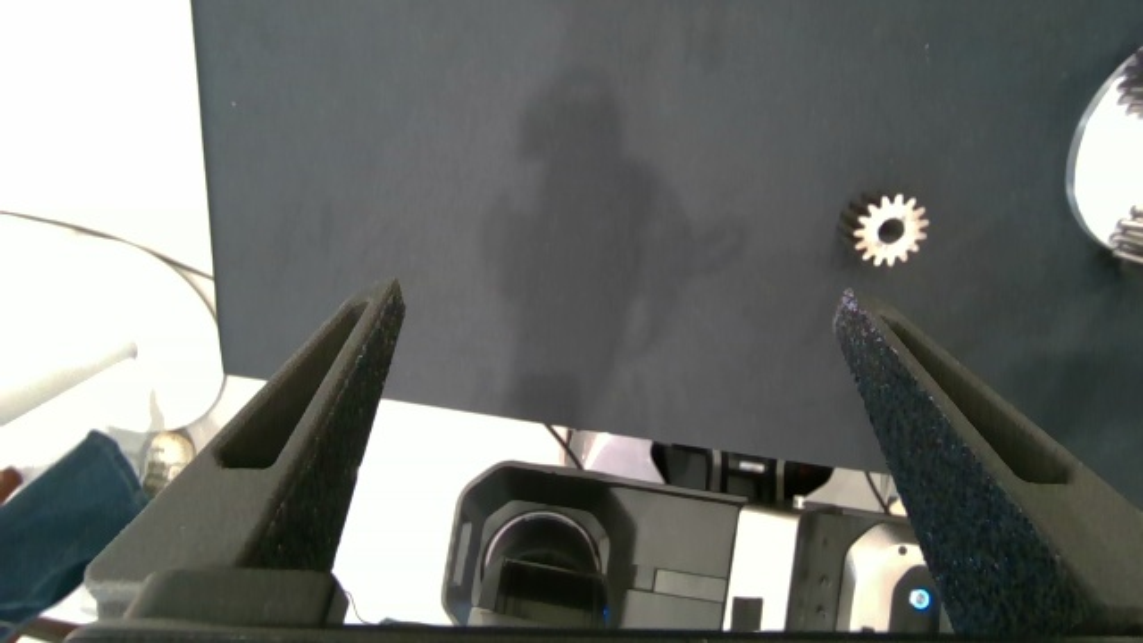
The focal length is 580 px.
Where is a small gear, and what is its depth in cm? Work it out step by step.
Location: (883, 222)
Endpoints: (872, 196), (905, 262)
Size in the image = sqrt((905 - 872)**2 + (262 - 196)**2) = 74 px
True size ~ 4.4 cm
Distance = focal length * true size / size in the image = 580 * 4.4 / 74 = 34.5 cm
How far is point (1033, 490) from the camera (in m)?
0.075
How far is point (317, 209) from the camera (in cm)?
36.4
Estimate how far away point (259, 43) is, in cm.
33.0
